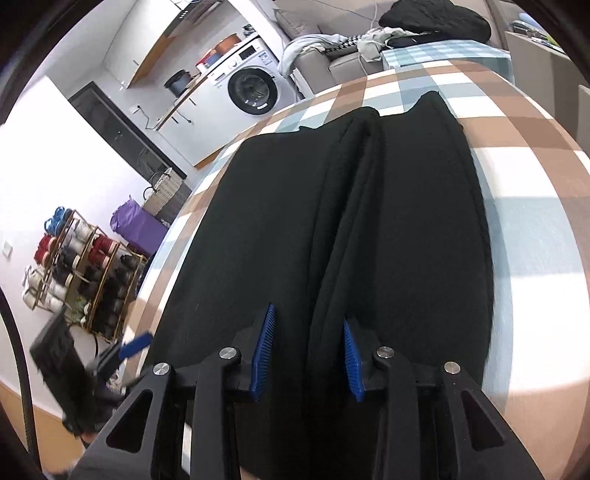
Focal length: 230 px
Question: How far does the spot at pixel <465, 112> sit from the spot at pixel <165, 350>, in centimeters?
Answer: 40.8

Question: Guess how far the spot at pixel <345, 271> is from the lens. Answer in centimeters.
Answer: 12.6

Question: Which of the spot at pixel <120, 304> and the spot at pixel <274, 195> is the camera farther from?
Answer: spot at pixel <120, 304>

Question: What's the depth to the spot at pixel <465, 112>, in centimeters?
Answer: 16.4

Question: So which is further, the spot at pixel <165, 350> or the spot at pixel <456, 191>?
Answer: spot at pixel <165, 350>

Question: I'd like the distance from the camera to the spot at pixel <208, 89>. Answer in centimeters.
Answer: 170.6

